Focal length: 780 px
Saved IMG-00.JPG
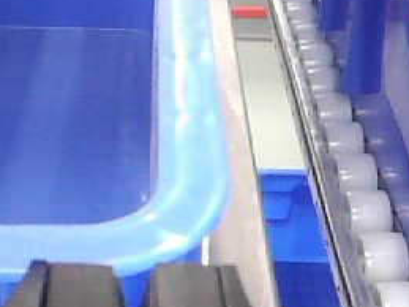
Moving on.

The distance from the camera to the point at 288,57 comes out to 24.0 inches.
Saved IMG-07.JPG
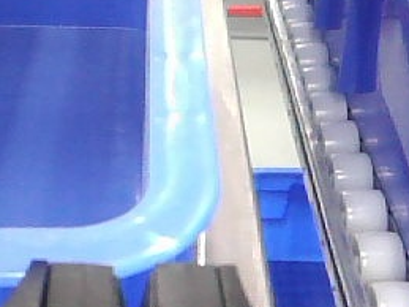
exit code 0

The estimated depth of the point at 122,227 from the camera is 5.5 inches.
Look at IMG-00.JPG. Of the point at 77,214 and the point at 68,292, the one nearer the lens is the point at 68,292.
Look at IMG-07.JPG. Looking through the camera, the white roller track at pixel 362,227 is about 16.5 inches away.
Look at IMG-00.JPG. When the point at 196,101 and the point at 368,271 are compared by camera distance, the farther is the point at 368,271.
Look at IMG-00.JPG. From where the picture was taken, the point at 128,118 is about 17.9 inches away.
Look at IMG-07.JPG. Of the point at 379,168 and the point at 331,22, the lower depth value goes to the point at 379,168.
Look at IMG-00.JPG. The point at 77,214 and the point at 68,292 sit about 11.6 inches from each other.
